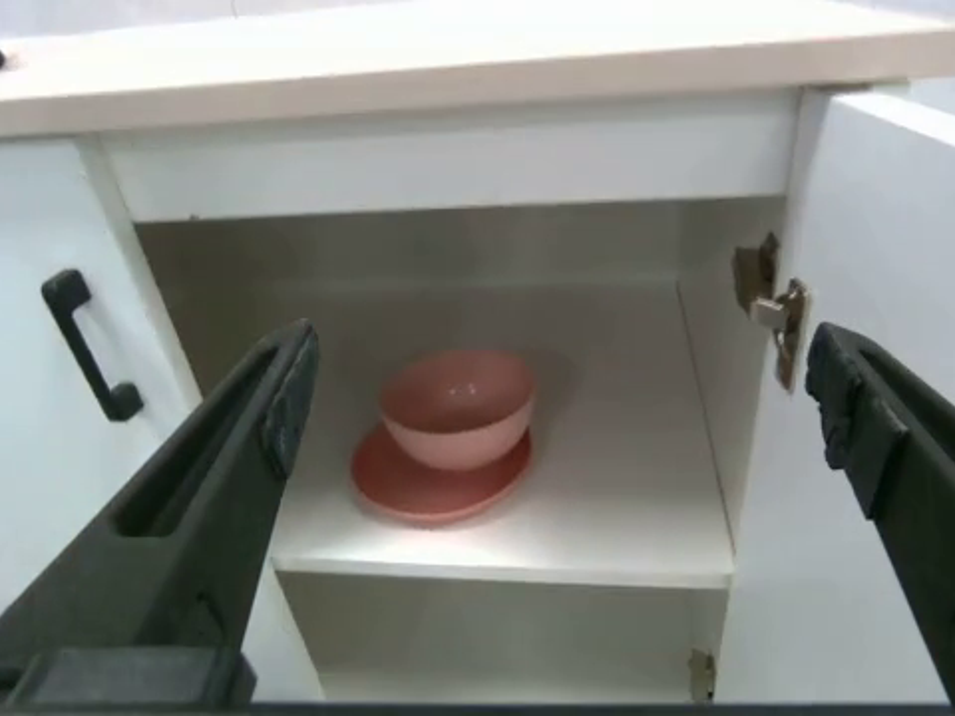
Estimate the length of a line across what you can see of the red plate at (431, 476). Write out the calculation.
Actual size ~ 14.8 cm
Endpoints: (352, 474), (515, 480)
Size in pixels = sqrt((515 - 352)**2 + (480 - 474)**2) = 163 px
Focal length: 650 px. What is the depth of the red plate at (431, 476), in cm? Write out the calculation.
Depth = focal length * actual size / size in pixels = 650 * 14.8 / 163 = 59.0 cm
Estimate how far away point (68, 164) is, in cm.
33.5
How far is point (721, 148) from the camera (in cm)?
31.0
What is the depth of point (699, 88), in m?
0.279
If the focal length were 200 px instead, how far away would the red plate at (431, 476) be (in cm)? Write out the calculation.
Depth = focal length * actual size / size in pixels = 200 * 14.8 / 163 = 18.2 cm
